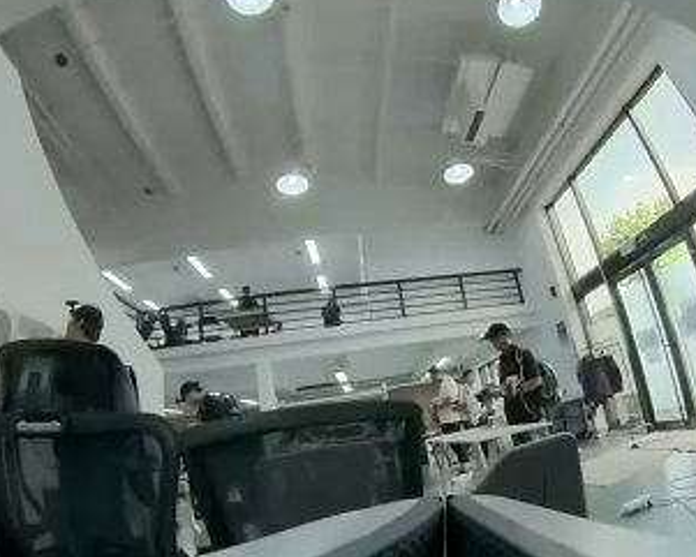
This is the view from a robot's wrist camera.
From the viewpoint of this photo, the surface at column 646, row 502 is 55 in away.
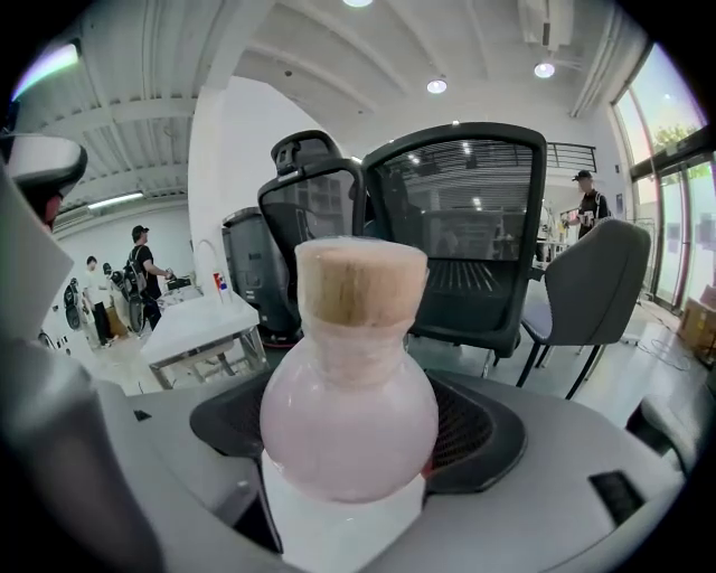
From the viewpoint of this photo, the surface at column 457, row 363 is 35 in away.
